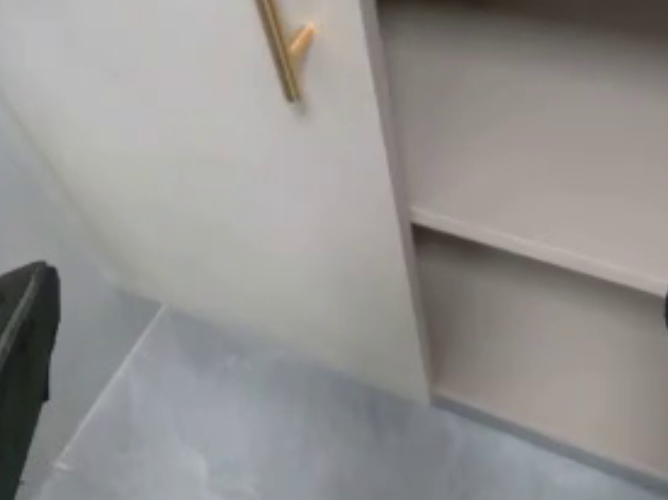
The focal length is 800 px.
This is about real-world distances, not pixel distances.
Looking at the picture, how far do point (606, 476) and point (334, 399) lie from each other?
330mm

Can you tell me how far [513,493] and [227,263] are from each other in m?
0.418

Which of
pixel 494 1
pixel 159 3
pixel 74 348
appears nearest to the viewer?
pixel 159 3

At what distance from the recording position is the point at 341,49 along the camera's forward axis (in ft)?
1.540

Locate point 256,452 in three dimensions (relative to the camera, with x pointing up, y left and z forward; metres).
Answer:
(-0.249, 0.096, 0.960)

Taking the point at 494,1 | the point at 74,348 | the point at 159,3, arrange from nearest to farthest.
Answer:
1. the point at 159,3
2. the point at 494,1
3. the point at 74,348

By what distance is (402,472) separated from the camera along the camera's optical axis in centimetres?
92.2

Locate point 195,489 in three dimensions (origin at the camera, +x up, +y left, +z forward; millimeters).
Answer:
(-291, 169, 944)

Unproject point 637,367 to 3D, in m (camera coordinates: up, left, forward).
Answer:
(-0.122, -0.311, 0.820)

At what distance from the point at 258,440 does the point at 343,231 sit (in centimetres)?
42.6

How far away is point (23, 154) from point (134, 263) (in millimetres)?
182

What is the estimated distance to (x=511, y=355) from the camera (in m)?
0.854

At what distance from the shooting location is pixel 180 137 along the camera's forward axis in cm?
63.8

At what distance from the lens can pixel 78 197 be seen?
2.759 feet

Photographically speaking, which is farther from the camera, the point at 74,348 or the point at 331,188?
the point at 74,348

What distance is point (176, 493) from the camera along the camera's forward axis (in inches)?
37.16

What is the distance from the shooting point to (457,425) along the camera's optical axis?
94.9 cm

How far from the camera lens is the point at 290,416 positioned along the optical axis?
3.222 ft

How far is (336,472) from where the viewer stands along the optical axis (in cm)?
93.2

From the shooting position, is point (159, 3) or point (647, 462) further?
point (647, 462)

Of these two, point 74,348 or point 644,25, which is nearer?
point 644,25

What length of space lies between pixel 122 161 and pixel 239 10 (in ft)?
0.928

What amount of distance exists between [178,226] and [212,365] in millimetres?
313
